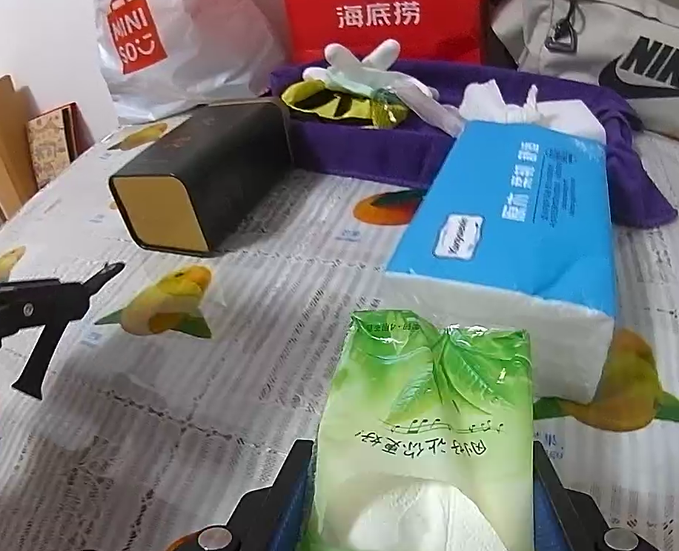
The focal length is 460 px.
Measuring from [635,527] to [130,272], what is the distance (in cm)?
32.3

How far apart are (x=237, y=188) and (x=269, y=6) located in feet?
1.385

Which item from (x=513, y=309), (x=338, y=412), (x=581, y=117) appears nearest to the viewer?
(x=338, y=412)

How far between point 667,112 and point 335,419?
1.482ft

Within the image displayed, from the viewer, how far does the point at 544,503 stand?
0.079 metres

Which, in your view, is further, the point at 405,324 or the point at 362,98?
the point at 362,98

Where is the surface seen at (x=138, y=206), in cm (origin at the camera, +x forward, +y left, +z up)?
(28.8, 13.8, 4.9)

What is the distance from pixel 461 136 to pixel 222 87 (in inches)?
14.50

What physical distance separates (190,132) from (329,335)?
0.186m

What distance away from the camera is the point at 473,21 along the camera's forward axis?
0.431 meters

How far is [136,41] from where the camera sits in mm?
458

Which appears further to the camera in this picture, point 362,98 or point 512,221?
point 362,98

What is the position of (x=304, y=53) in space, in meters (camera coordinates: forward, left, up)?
(0.522, 0.053, 0.277)

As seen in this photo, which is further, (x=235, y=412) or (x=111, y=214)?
(x=111, y=214)

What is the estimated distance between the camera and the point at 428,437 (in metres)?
0.098

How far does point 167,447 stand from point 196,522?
0.040 meters

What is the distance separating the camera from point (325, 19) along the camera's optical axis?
0.481 metres

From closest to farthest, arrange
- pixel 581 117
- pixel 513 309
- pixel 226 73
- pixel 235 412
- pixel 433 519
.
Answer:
pixel 433 519, pixel 513 309, pixel 235 412, pixel 581 117, pixel 226 73

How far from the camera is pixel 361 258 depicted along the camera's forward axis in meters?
0.265

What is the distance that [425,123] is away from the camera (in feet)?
1.282

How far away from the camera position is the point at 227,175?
0.941ft

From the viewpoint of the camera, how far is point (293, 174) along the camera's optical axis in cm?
35.7

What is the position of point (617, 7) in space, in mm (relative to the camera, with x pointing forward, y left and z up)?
(330, -252, 279)
